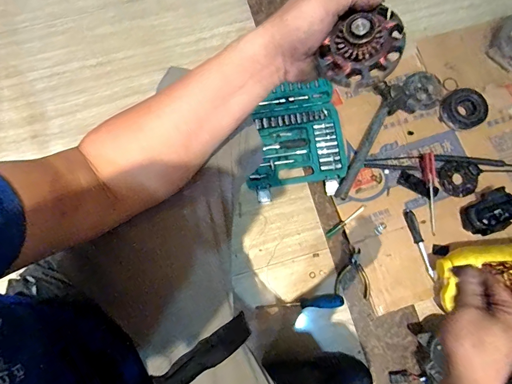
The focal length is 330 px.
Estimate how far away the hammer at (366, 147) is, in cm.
81.9
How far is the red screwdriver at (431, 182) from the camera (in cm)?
79.6
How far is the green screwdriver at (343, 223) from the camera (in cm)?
80.0
